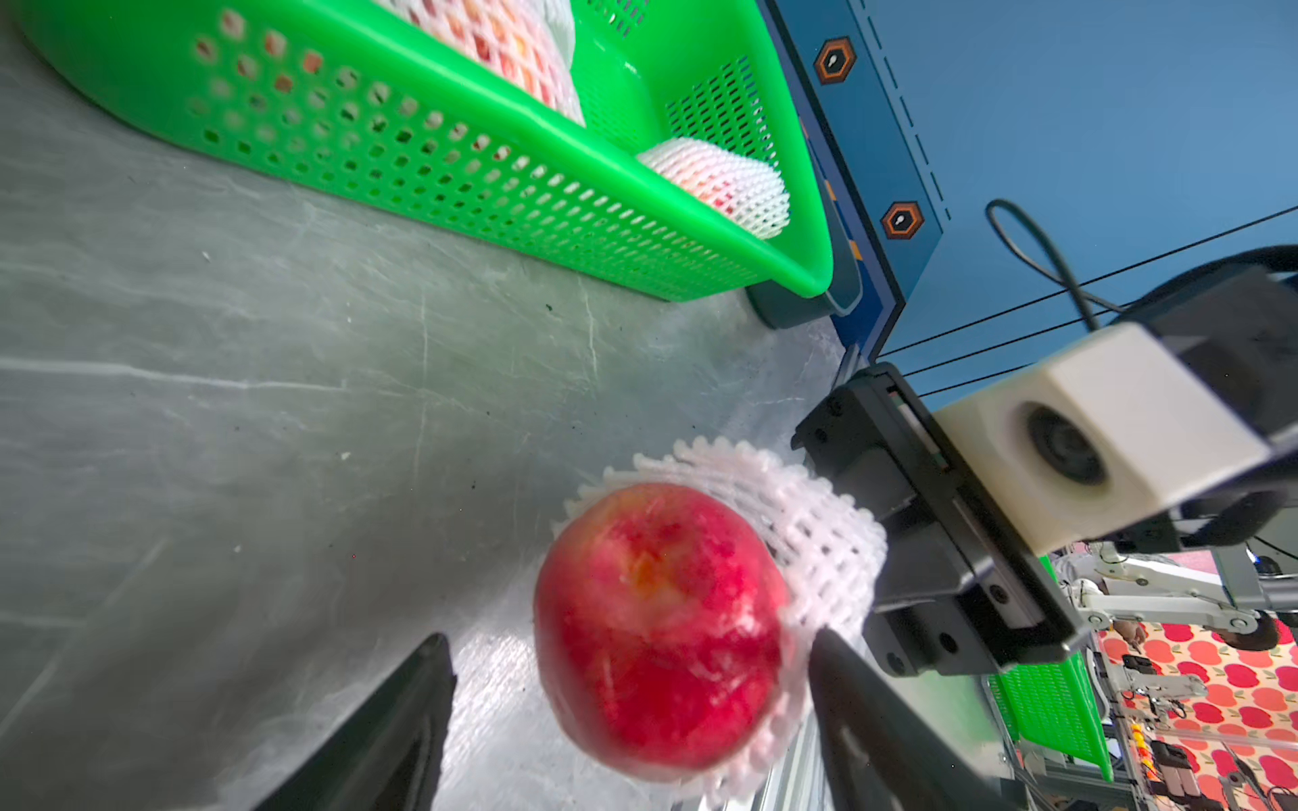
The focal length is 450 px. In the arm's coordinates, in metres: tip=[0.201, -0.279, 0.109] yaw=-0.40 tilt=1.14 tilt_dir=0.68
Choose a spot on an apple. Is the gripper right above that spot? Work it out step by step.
Apple: at (660, 598)
Going straight down, the gripper lands at: (635, 654)
Offset right in the image ≈ -0.005 m, ignoring height (the point only appears right of the landing spot because of the viewpoint)
Offset up in the image ≈ 0.009 m
Image right, in the arm's axes = (cos(yaw), sin(yaw)) = (cos(-0.40), sin(-0.40)) = (0.921, -0.389)
Image up, in the arm's axes = (-sin(yaw), cos(yaw)) = (0.389, 0.921)
Move = offset right * image right + offset up * image up = -0.005 * (0.921, -0.389) + 0.009 * (0.389, 0.921) = (-0.001, 0.010) m
New position = tip + move = (0.201, -0.279) + (-0.001, 0.010) = (0.200, -0.269) m
Length of the move = sqrt((-0.001)^2 + 0.010^2) = 0.010 m
Lined up (within 0.02 m)? 0.010 < 0.02, so yes
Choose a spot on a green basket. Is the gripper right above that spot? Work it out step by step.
Green basket: at (322, 94)
Going straight down, the gripper lands at: (635, 654)
Offset right in the image ≈ -0.081 m
Offset up in the image ≈ 0.125 m
Image right, in the arm's axes = (cos(yaw), sin(yaw)) = (cos(-0.40), sin(-0.40)) = (0.921, -0.389)
Image up, in the arm's axes = (-sin(yaw), cos(yaw)) = (0.389, 0.921)
Move = offset right * image right + offset up * image up = -0.081 * (0.921, -0.389) + 0.125 * (0.389, 0.921) = (-0.026, 0.147) m
New position = tip + move = (0.201, -0.279) + (-0.026, 0.147) = (0.175, -0.132) m
Length of the move = sqrt((-0.026)^2 + 0.147^2) = 0.149 m
Lined up (within 0.02 m)? 0.149 >= 0.02, so no
